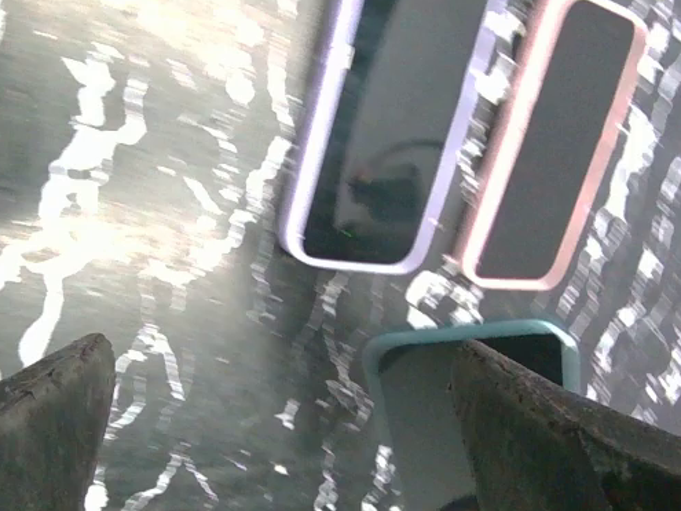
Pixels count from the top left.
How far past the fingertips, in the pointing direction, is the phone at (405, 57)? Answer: 15.3 cm
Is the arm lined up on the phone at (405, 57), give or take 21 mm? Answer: no
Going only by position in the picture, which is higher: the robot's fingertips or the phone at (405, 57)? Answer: the phone at (405, 57)
